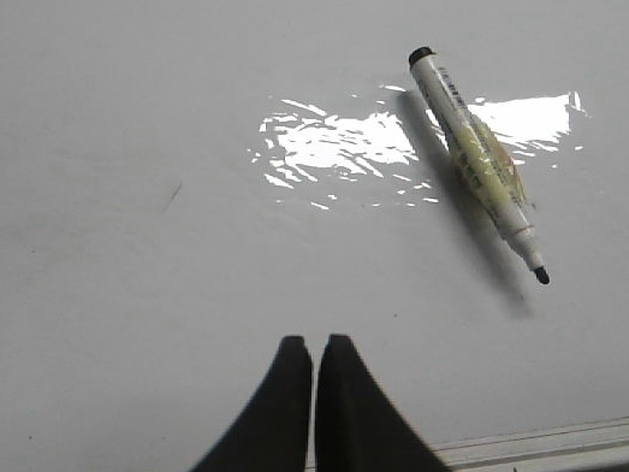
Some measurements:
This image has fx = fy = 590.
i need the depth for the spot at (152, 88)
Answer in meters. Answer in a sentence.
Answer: Looking through the camera, the spot at (152, 88) is about 0.277 m away.
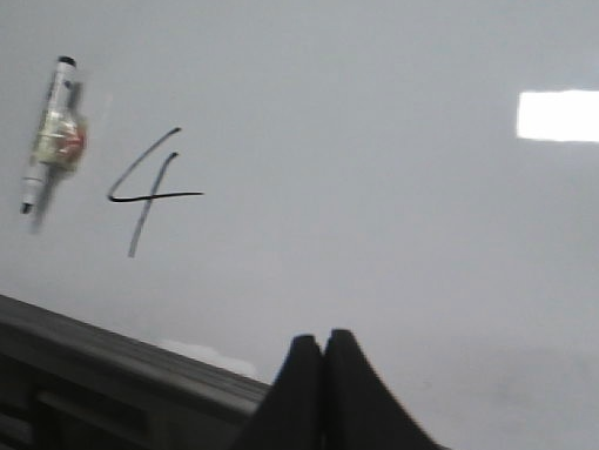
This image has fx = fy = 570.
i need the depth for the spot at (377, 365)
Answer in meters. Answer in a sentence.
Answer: Looking through the camera, the spot at (377, 365) is about 0.301 m away.
